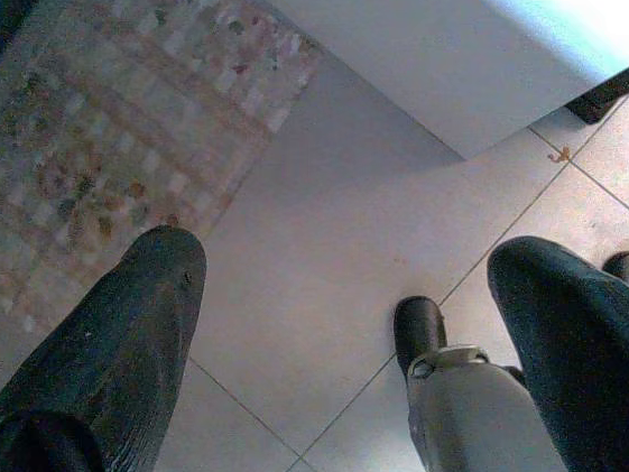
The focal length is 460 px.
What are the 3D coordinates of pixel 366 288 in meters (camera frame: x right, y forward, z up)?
(0.073, 0.639, -0.073)

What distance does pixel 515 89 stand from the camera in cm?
31.4

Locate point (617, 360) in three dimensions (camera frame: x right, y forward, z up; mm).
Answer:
(43, 63, -18)

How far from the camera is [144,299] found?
0.233ft

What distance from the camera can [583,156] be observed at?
0.585 m

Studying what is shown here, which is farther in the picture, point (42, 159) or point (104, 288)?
point (42, 159)

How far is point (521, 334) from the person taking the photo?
0.092m

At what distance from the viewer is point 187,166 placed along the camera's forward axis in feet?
2.200

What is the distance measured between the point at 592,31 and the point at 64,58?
2.398ft

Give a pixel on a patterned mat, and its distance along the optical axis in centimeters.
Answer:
(116,131), 68.6 centimeters

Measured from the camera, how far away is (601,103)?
55.0 centimetres

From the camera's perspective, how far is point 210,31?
0.653 metres

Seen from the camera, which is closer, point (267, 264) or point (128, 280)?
point (128, 280)

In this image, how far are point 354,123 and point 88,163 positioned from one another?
41.3 centimetres

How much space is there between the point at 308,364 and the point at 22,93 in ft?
2.005

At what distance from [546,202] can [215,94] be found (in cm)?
48.5

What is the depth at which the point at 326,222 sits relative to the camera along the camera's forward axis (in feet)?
2.106
